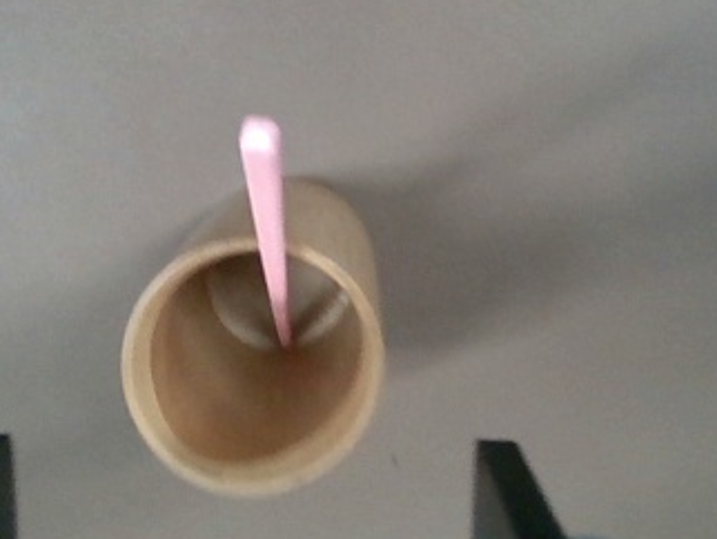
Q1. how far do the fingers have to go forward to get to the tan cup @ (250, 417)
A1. 5.5 inches from the fingertips.

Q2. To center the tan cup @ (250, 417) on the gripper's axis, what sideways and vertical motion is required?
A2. Move 0.3 inches to the left and 2.1 inches down.

